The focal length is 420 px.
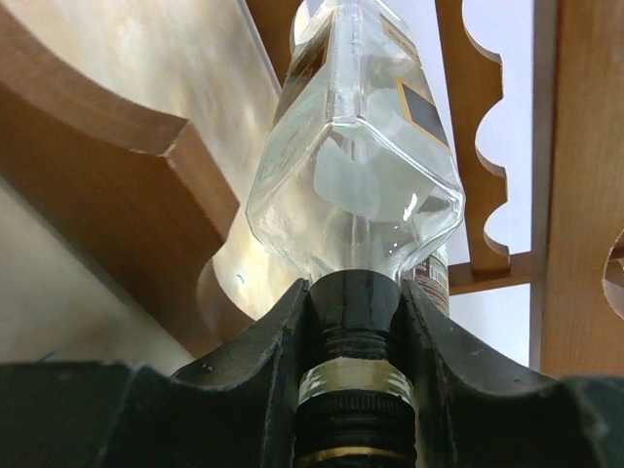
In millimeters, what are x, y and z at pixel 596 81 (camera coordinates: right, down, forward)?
(49, -26, 67)

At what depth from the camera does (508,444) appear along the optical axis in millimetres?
53

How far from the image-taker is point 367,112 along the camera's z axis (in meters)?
0.139

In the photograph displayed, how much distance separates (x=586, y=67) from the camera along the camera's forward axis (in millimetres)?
66

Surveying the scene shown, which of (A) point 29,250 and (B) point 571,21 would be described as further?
(A) point 29,250

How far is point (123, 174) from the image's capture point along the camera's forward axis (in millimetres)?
88

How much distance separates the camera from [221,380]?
67 mm

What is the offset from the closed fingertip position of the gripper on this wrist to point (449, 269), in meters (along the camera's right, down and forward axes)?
(0.120, 0.016, 0.256)

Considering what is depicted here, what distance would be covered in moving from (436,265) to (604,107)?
0.278 meters

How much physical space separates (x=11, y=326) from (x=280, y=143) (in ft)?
0.305

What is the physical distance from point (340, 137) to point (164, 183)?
6.1 centimetres

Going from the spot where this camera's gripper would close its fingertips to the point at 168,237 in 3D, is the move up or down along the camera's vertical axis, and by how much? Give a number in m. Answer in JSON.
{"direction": "up", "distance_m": 0.019}

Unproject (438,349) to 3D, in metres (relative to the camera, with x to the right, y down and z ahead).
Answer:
(0.026, 0.024, 0.084)

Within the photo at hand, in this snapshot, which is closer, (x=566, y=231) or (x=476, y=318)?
(x=566, y=231)

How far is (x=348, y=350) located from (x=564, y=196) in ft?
0.201

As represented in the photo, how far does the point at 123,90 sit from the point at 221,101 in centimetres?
7.2

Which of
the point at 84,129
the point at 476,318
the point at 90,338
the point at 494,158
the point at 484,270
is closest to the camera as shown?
the point at 84,129

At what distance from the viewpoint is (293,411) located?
0.335ft

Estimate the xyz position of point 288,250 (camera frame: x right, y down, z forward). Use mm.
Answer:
(-8, 5, 144)

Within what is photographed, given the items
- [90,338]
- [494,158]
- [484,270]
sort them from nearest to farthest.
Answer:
[90,338], [484,270], [494,158]

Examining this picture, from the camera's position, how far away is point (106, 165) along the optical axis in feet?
0.286

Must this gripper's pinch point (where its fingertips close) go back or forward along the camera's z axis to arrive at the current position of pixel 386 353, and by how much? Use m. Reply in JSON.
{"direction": "back", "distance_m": 0.044}

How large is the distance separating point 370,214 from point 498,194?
0.744 feet

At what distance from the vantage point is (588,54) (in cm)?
6.5

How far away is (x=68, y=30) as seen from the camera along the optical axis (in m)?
0.126

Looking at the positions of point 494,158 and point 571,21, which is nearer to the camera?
point 571,21

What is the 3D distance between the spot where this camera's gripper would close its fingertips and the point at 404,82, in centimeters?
8.7
